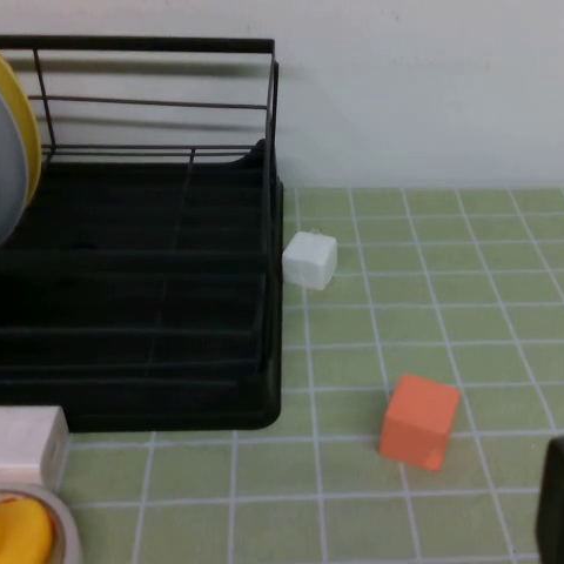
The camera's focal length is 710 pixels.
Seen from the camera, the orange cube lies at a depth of 40.4 centimeters.
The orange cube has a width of 3.7 centimeters.
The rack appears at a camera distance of 57.2 centimeters.
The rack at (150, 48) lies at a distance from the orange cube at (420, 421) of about 36.9 centimeters.
